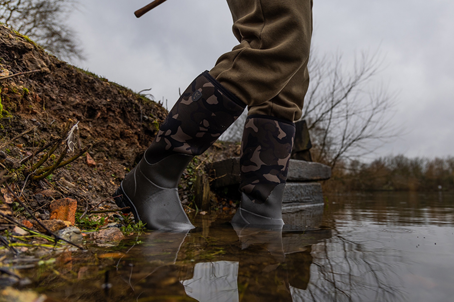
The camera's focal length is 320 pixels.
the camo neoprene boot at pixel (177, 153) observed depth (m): 0.79
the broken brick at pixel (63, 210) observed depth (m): 0.71
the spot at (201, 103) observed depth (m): 0.75
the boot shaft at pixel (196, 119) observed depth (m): 0.75
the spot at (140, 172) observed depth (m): 0.85
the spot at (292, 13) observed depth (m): 0.76
